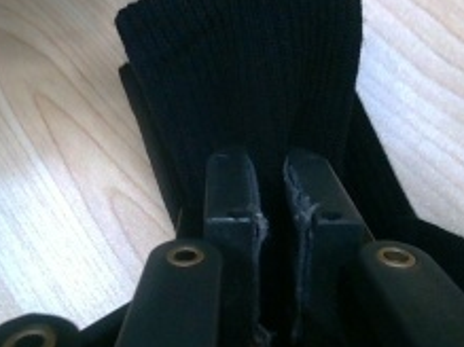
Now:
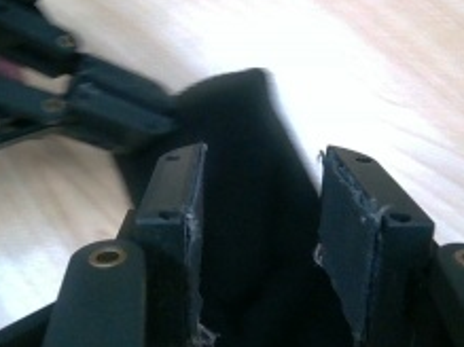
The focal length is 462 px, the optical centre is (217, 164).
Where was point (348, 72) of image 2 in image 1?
[426, 8]
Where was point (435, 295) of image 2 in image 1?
on the gripper
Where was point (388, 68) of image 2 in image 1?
out of view
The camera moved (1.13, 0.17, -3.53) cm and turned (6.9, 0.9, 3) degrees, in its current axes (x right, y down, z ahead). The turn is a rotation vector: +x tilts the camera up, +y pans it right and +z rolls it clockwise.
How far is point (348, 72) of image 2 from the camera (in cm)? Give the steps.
Match in image 1: (426, 8)
Lens distortion: small
Without the rotation = (426, 8) rotated by (-6.9, -0.9, -3) degrees = (404, 59)
Parallax in x = 404 - 348 = 56 px
Pixels from centre = 404 - 217 = 187 px
Depth = (focal length · move right - pixels from centre · move ahead) / parallax = (462 · 1.13 - 187 · (-3.53)) / 56 = (522.06 - (-660.11)) / 56 = 1182.17 / 56 = 21.1 cm
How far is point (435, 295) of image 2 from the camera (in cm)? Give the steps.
Match in image 1: it moves with the camera, so can't triangulate
Estimated depth ≈ 6.7 cm
